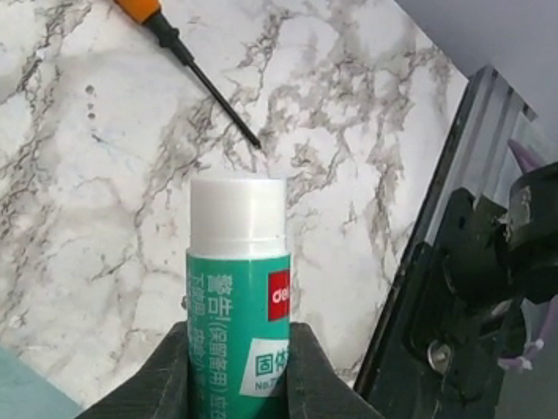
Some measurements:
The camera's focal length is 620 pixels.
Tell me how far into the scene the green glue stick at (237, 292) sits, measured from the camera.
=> 10.6 cm.
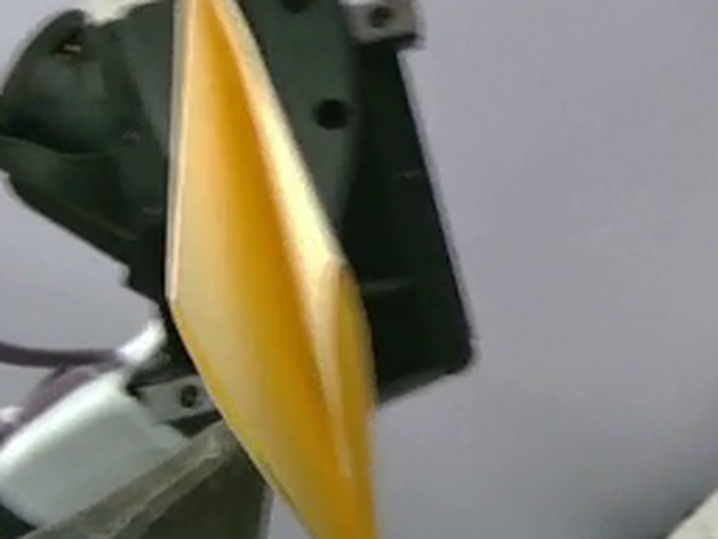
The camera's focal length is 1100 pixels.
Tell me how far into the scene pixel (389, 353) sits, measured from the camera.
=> 25.1 cm.
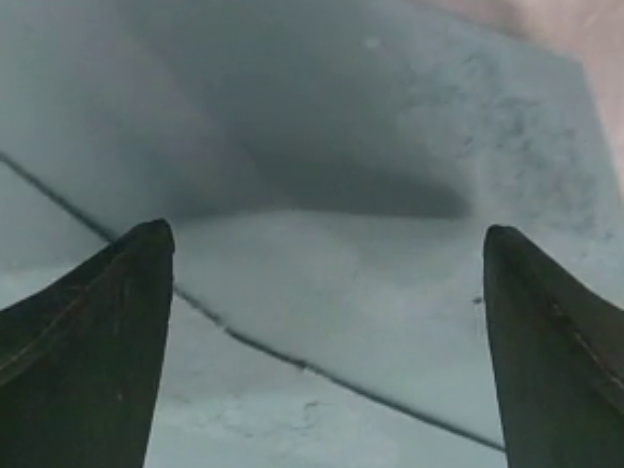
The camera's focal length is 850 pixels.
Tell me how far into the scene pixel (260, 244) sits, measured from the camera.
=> 16.7 cm.
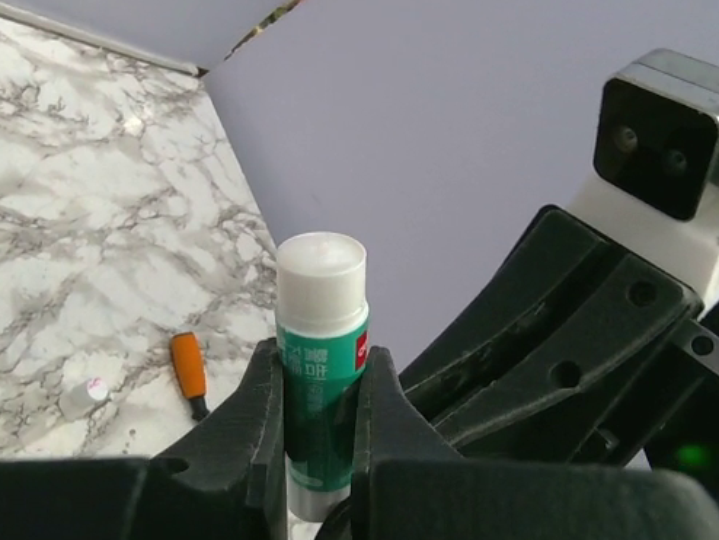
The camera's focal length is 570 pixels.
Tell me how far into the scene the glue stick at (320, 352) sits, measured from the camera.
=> 11.5 cm.
